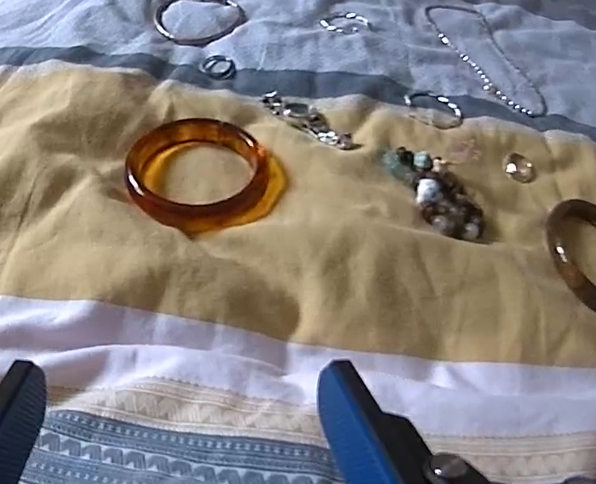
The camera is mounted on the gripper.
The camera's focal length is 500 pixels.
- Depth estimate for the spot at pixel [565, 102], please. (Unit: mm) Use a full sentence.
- Looking through the camera, the spot at pixel [565, 102] is about 348 millimeters away.
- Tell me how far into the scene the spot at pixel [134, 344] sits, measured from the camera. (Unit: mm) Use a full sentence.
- The spot at pixel [134, 344] lies at roughly 190 millimeters from the camera.
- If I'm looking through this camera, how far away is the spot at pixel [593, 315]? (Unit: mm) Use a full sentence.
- Along the camera's viewing axis, the spot at pixel [593, 315] is 230 millimeters out.
